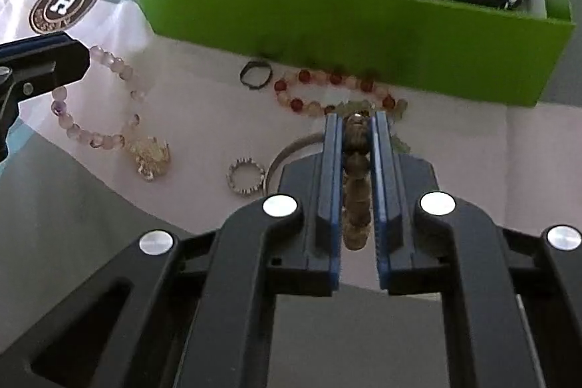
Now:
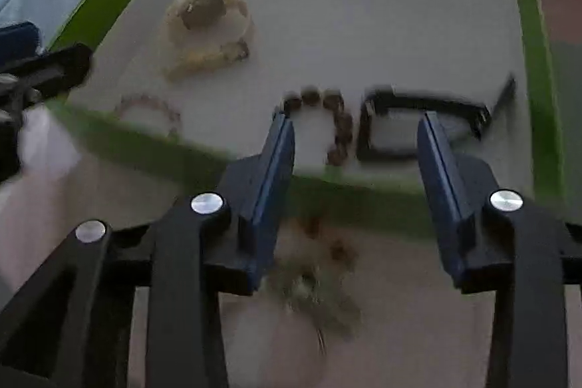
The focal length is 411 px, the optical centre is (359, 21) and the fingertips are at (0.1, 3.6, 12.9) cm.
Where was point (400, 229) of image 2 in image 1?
[442, 90]
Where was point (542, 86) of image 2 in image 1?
out of view
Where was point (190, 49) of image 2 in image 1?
out of view
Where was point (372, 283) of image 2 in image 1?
[419, 128]
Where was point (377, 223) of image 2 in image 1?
[421, 83]
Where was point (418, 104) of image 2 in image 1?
out of view
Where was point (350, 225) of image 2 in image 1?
[398, 84]
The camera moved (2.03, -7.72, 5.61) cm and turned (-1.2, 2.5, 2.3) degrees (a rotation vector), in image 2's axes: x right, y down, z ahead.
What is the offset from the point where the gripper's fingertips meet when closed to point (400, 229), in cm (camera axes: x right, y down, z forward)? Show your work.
Match in image 1: (442, 90)
Lens distortion: too large to triangulate
Estimated depth ≈ 18.4 cm
Right of the camera ≈ 2.1 cm
Down from the camera ≈ 10.3 cm
From the fingertips = (right, down, depth) − fingertips = (2.1, 10.3, 18.4) − (0.1, 3.6, 12.9) = (2.0, 6.7, 5.5) cm
If I closed now, would that point be between the fingertips? no
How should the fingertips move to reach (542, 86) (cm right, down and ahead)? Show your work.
Match in image 1: out of view, so can't triangulate
Estimated depth ≈ 18.8 cm
Right of the camera ≈ 9.1 cm
Down from the camera ≈ 3.2 cm
From the fingertips = (right, down, depth) − fingertips = (9.1, 3.2, 18.8) − (0.1, 3.6, 12.9) = (9.0, -0.4, 5.9) cm
If I closed now, would that point be between the fingertips? no
